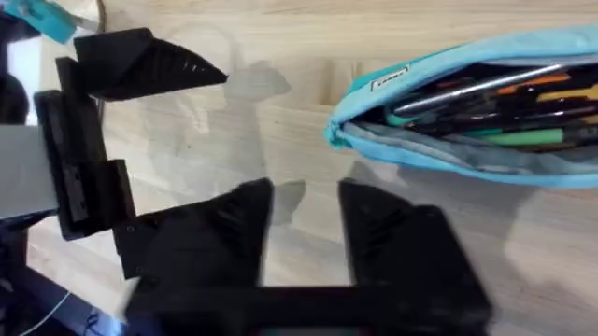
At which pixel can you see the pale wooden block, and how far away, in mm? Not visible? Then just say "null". null
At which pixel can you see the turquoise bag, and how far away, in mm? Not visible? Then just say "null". <392, 150>, 233 millimeters
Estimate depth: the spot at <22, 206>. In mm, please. The spot at <22, 206> sits about 208 millimeters away.
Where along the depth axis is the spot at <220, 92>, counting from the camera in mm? I'd estimate 414 millimeters.
